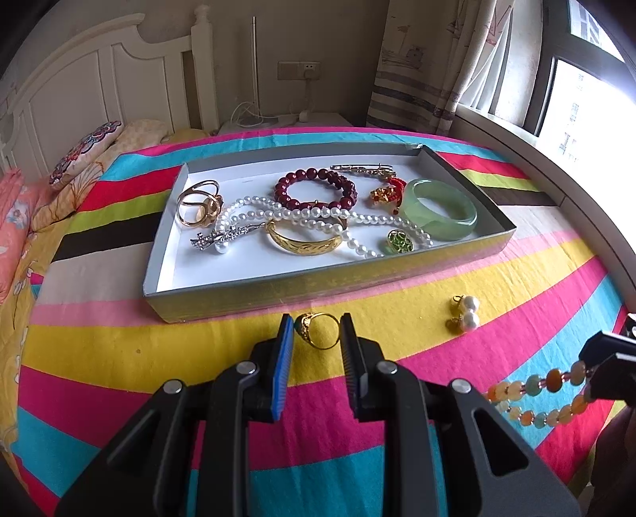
So is the shallow grey tray located at (318, 286) further from the camera than 20 centimeters, would you say?
nope

Depth estimate for pixel (495, 178), please. Report lengths in centimeters. Number only.
30.4

From the camera's point of view, how much farther is the green pendant located at (399, 241) than the striped bedspread located at (119, 350) (centimeters)? Number only.
6.1

What's the spatial distance between the green pendant located at (399, 241) and the striped bedspread located at (119, 350) (centimeters)? Number only.
21.2

depth of pixel (209, 161)
Report lengths in centimeters. Number only.
21.8

